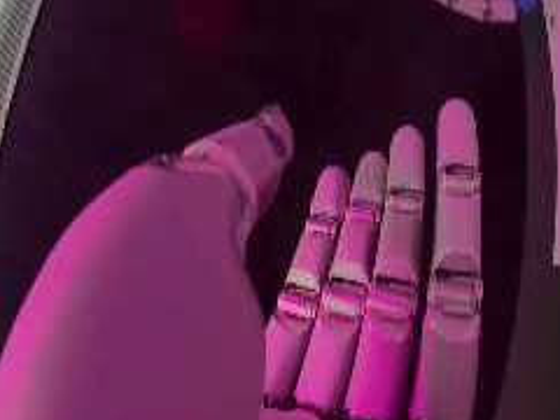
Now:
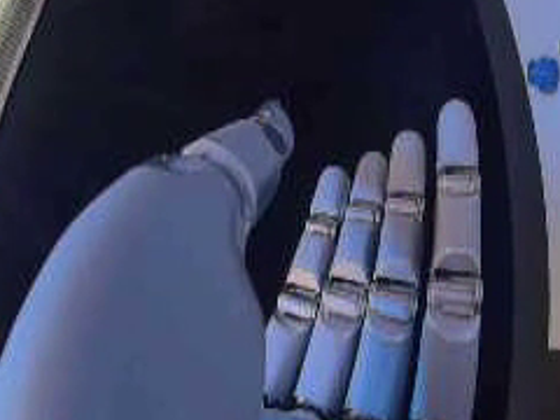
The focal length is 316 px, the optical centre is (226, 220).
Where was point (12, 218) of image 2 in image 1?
[42, 140]
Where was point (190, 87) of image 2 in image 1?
[223, 13]
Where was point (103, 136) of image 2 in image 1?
[135, 59]
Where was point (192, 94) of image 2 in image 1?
[225, 19]
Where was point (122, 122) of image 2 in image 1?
[154, 45]
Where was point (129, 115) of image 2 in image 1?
[161, 38]
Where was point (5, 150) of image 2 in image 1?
[33, 75]
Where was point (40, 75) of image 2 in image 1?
[68, 1]
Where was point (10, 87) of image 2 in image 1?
[36, 14]
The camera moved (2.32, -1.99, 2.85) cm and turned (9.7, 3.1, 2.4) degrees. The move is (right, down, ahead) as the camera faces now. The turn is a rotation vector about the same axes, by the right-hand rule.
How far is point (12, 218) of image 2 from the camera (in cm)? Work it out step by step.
Match in image 1: (42, 140)
Lens distortion: too large to triangulate
Depth by eye ≈ 81.4 cm
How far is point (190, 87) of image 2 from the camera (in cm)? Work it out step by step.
Match in image 1: (223, 13)
Lens distortion: too large to triangulate
Depth by eye ≈ 68.1 cm
